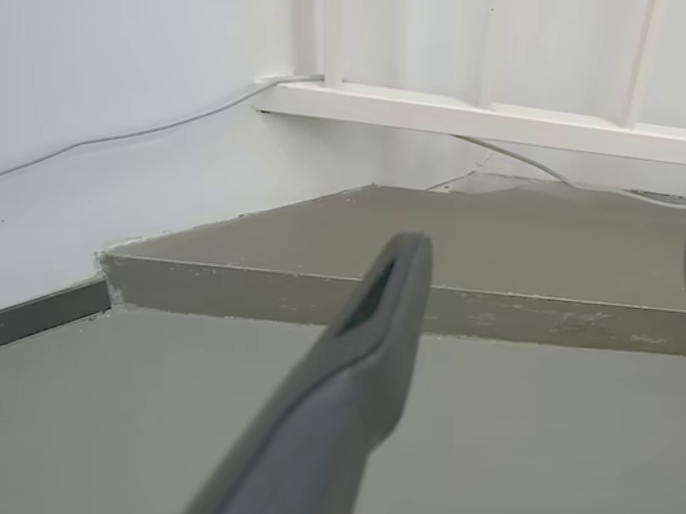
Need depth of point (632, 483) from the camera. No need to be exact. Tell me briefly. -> Somewhere near 626 millimetres.
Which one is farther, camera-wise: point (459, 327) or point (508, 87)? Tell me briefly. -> It would be point (508, 87).
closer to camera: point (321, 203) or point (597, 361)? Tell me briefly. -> Point (597, 361) is the nearer one.
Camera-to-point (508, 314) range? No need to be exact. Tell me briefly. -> Maybe 788 millimetres.
